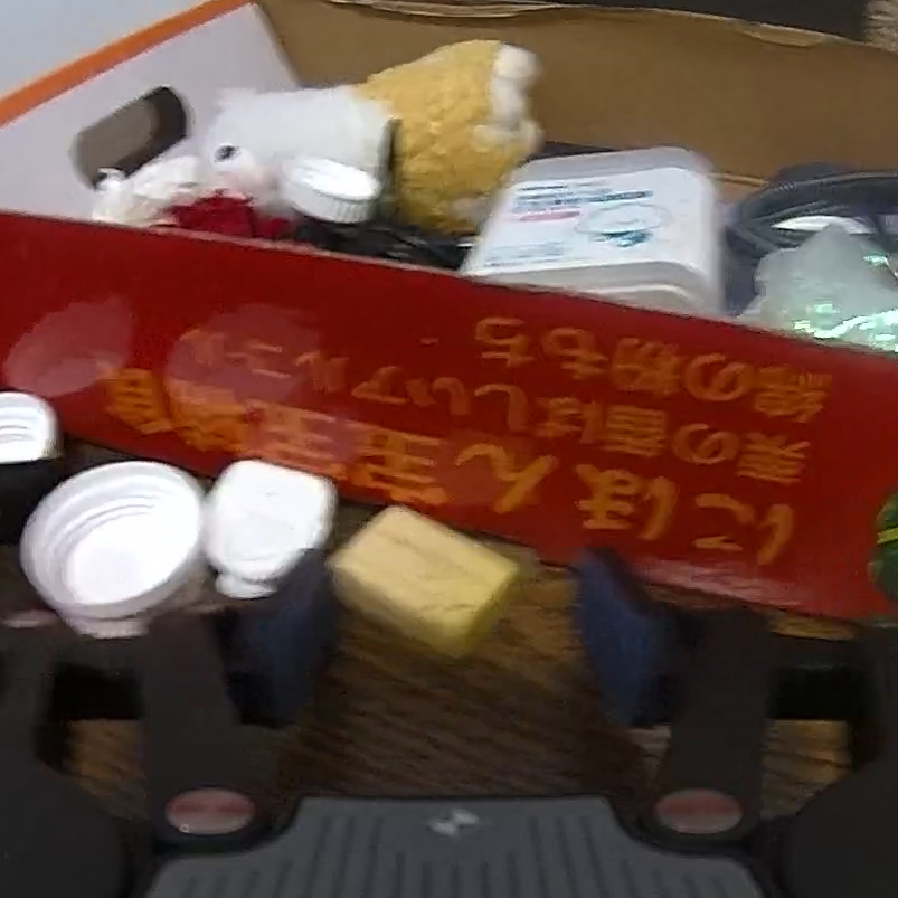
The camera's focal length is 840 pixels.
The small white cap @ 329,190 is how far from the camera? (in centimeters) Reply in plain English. The range from the camera to the small white cap @ 329,190 is 24.6 centimeters.
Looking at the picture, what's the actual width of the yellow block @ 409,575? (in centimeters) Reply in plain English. The span of the yellow block @ 409,575 from edge to edge is 2.3 centimeters.
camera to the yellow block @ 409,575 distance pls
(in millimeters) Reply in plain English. Seen from the camera, the yellow block @ 409,575 lies at a depth of 160 millimeters.
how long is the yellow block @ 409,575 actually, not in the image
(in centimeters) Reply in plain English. Along its longest axis, the yellow block @ 409,575 measures 3.3 centimeters.
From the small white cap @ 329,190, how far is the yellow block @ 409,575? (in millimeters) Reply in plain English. Taking depth into account, the small white cap @ 329,190 and the yellow block @ 409,575 are 132 millimeters apart.
